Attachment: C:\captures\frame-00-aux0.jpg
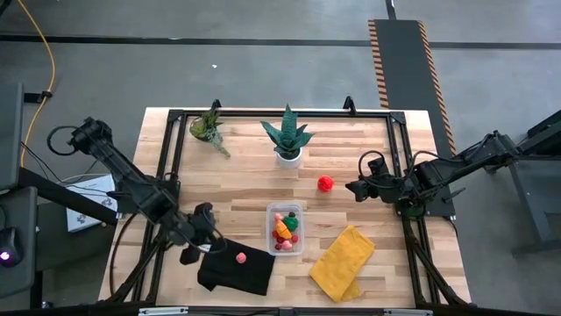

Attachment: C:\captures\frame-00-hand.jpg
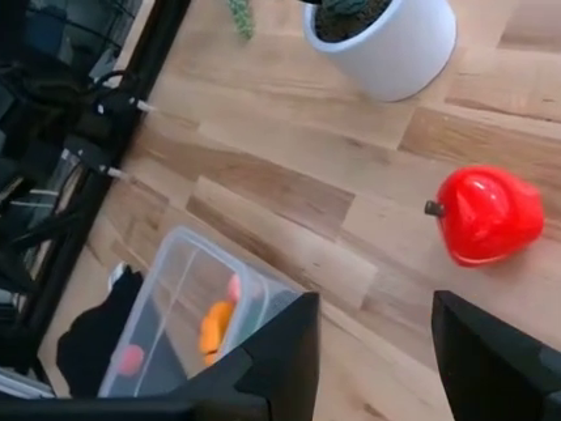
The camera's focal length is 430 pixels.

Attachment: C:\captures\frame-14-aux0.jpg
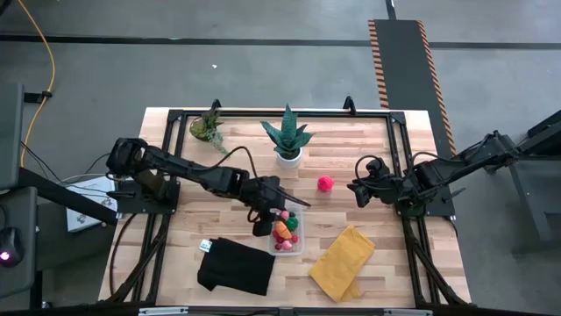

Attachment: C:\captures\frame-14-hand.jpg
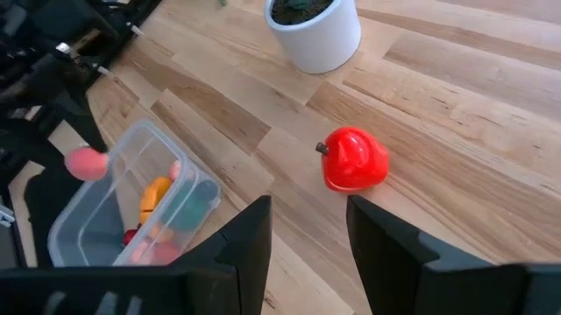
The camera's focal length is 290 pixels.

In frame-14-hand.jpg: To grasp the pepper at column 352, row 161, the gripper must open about 60 millimetres.
